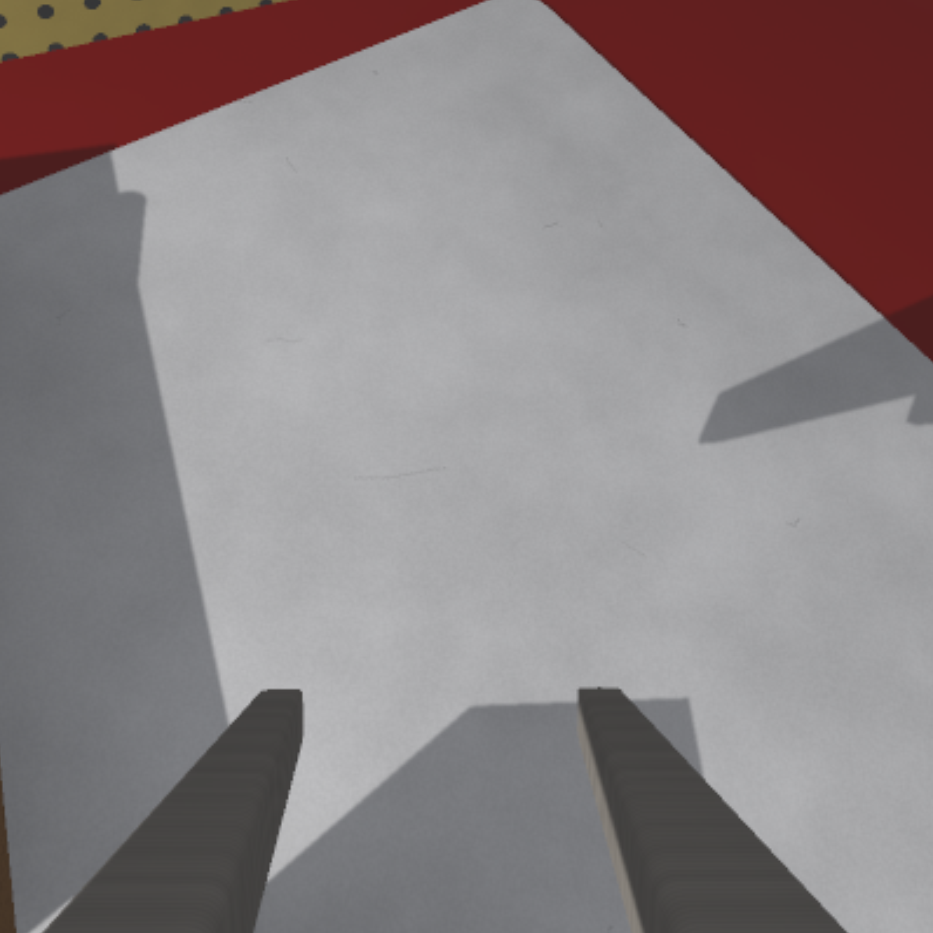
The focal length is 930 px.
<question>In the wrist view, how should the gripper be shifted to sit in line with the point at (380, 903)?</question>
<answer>Left: 11mm / down: 56mm</answer>
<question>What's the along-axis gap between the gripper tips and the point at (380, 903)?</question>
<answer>38mm</answer>
